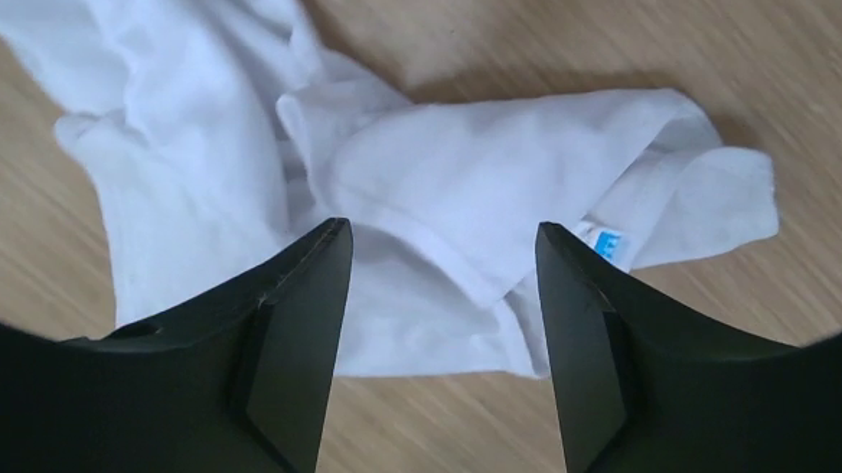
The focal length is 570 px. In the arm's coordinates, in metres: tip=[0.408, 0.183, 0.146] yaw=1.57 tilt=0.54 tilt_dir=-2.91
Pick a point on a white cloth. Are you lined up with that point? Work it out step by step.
White cloth: pixel (222, 133)
Going straight down, the gripper lands at: (473, 130)
Gap right in the image ≈ -0.112 m
Gap up in the image ≈ -0.007 m
Image right, in the arm's axes = (cos(yaw), sin(yaw)) = (cos(1.57), sin(1.57)) = (0.001, 1.000)
Image up, in the arm's axes = (-sin(yaw), cos(yaw)) = (-1.000, 0.001)
Move = gap right × image right + gap up × image up = -0.112 × (0.001, 1.000) + (-0.007) × (-1.000, 0.001) = (0.007, -0.112) m
New position = tip + move = (0.408, 0.183) + (0.007, -0.112) = (0.415, 0.071) m
Length of the move = √(0.007² + (-0.112)²) = 0.112 m
Lined up (within 0.02 m)? 0.112 ≥ 0.02, so no
